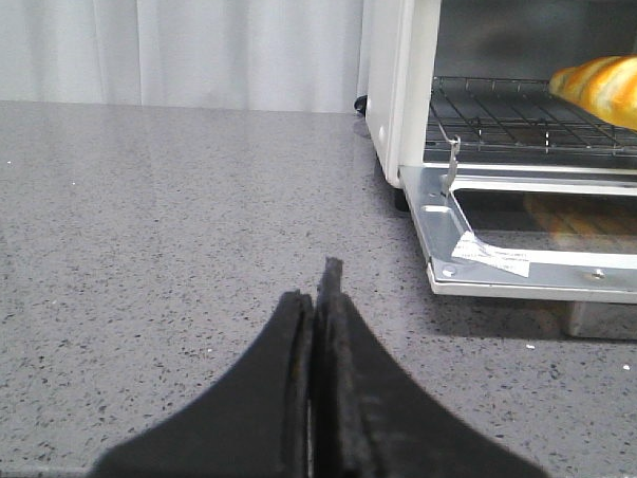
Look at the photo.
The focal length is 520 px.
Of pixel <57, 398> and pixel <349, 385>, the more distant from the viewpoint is pixel <57, 398>.
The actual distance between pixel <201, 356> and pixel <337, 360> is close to 18 centimeters.
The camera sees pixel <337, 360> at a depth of 9 centimeters.
